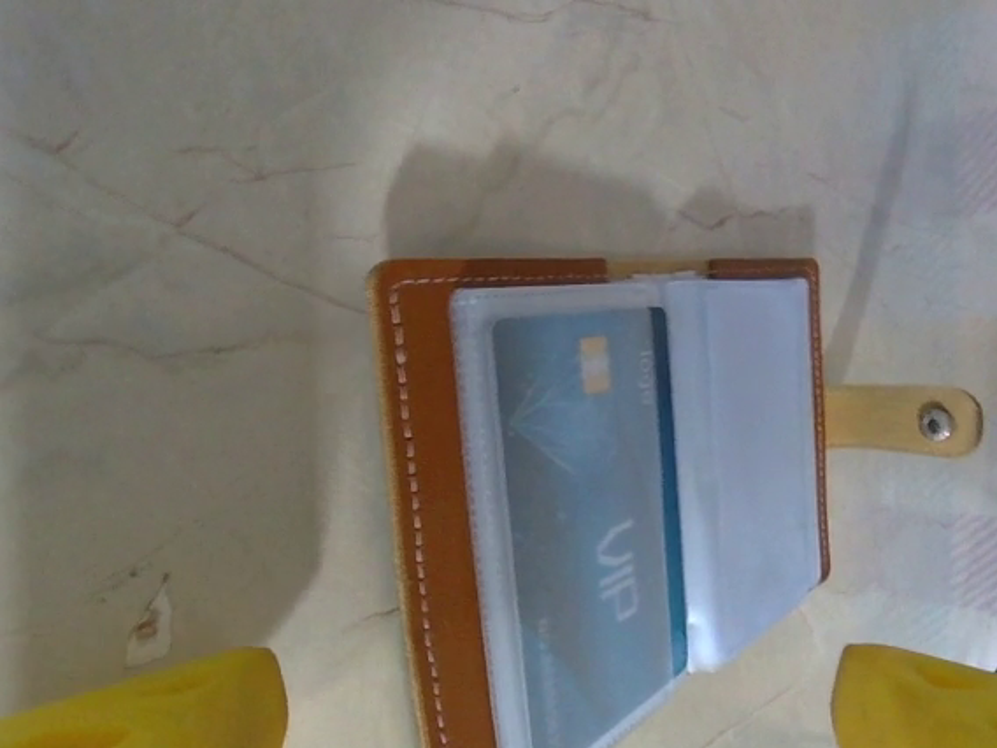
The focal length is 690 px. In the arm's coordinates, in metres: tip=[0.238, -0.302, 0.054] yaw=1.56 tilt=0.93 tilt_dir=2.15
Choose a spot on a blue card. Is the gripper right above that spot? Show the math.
Blue card: pixel (588, 529)
Where the gripper would land: (419, 640)
Gap right in the picture ~ 0.035 m
Gap up in the picture ~ 0.015 m
Picture right, in the arm's axes = (cos(yaw), sin(yaw)) = (cos(1.56), sin(1.56)) = (0.011, 1.000)
Picture up, in the arm's axes = (-sin(yaw), cos(yaw)) = (-1.000, 0.011)
Move = gap right * picture right + gap up * picture up = 0.035 * (0.011, 1.000) + 0.015 * (-1.000, 0.011) = (-0.015, 0.035) m
New position = tip + move = (0.238, -0.302) + (-0.015, 0.035) = (0.223, -0.267) m
Distance to move = sqrt((-0.015)**2 + 0.035**2) = 0.038 m
Lined up (within 0.02 m)? 0.038 >= 0.02, so no
